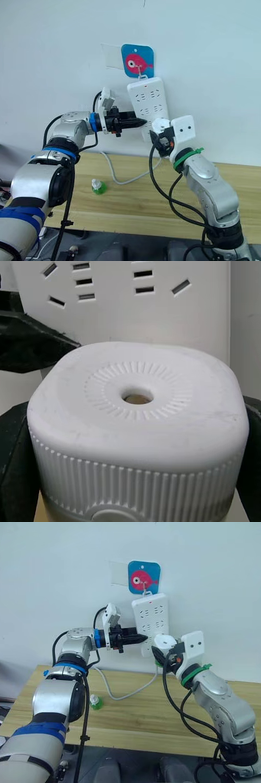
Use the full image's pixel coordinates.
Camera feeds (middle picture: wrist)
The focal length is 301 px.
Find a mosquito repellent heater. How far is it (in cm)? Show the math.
Location: (137, 427)
Opposite edges: (34, 449), (244, 449)
Size in the image = 244 - 34 = 210 px
True size ≈ 4.9 cm
Distance from the camera = focal length · true size / size in the image = 301 · 4.9 / 210 = 7.0 cm
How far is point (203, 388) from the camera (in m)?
0.082
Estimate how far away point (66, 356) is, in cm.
10.3
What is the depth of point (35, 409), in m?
0.075
